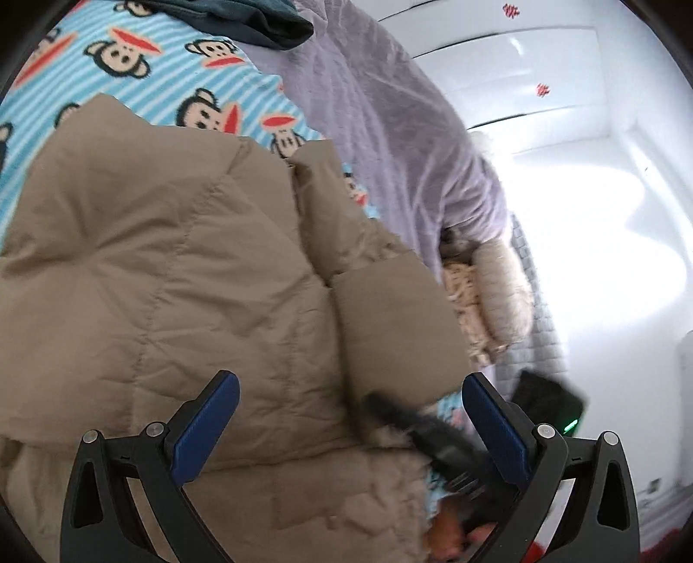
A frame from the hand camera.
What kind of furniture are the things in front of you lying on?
A bed
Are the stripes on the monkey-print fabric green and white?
No, they're blue and white.
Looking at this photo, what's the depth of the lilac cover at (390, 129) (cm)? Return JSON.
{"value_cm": 62.4}
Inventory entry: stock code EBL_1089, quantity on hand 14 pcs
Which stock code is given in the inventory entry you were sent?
EBL_1089
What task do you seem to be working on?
Folding a brown jacket
